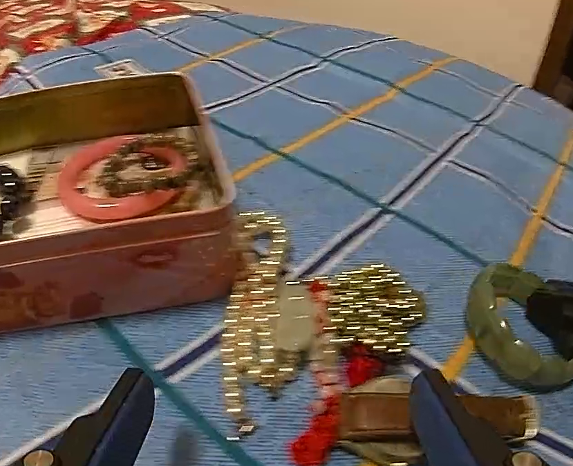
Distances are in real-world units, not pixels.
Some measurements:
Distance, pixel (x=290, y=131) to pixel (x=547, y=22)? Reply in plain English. The distance from pixel (x=290, y=131) to pixel (x=547, y=22) is 1153 mm.
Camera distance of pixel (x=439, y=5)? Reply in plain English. The depth at pixel (x=439, y=5) is 1116 mm.
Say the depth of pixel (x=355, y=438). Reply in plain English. In this image, the depth of pixel (x=355, y=438) is roughly 127 mm.
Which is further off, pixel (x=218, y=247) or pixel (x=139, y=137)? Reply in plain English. In this photo, of pixel (x=218, y=247) and pixel (x=139, y=137), the more distant one is pixel (x=139, y=137).
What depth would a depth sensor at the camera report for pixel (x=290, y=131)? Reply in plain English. Pixel (x=290, y=131) lies at roughly 291 mm from the camera.
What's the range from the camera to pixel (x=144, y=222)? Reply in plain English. The distance from the camera to pixel (x=144, y=222) is 145 mm.
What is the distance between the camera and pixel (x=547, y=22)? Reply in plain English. Seen from the camera, pixel (x=547, y=22) lies at a depth of 959 mm.
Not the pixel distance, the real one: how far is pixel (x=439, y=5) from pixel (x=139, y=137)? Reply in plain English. A straight line from pixel (x=439, y=5) to pixel (x=139, y=137) would be 1207 mm long.
